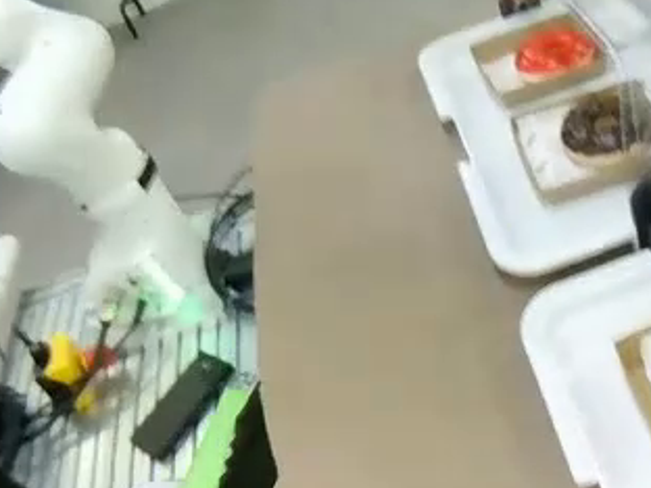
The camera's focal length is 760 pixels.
Q1. What is the direct line distance between the spot at 13,293 and the spot at 353,426, in inches?
A1. 31.2

Q2. Distance of the spot at 134,234 relative to the spot at 28,309, in inches?
A2. 13.3

Q3. Quick check: how far is the spot at 157,74 from the spot at 197,282, in inches?
A3. 102.5

Q4. Would the spot at 28,309 be more than 20 inches from the camera in this shot? Answer yes or no.
A4. yes

Q5. The spot at 57,366 is how far from the camera, in inches?
A5. 37.3

Q6. If I'm looking through this camera, how far away is the spot at 353,426, in inches?
A6. 24.5

Q7. Estimate the distance from the camera to the spot at 13,293. Measure in inches.
A7. 47.1

Q8. What's the camera depth reading for the spot at 197,282, in inches?
A8. 41.1

